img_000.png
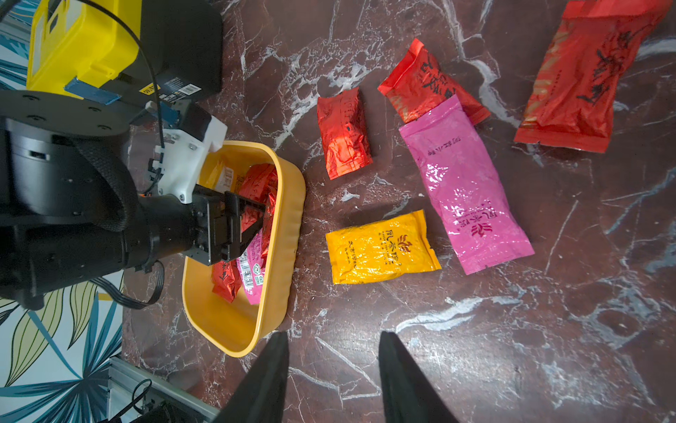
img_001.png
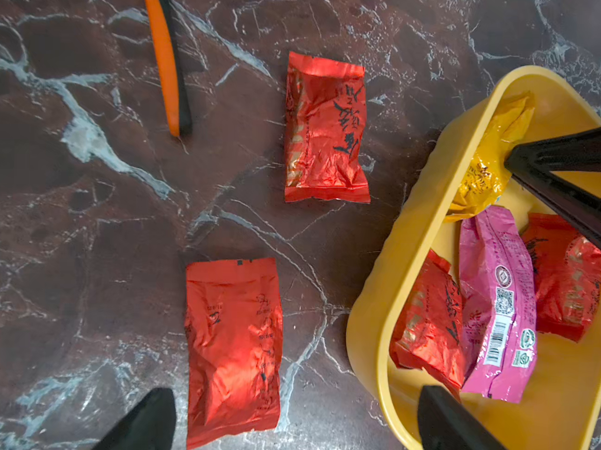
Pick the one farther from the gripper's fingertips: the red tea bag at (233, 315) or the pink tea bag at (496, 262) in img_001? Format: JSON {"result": "pink tea bag"}
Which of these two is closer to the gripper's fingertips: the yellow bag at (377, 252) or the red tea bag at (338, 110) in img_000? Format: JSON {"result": "yellow bag"}
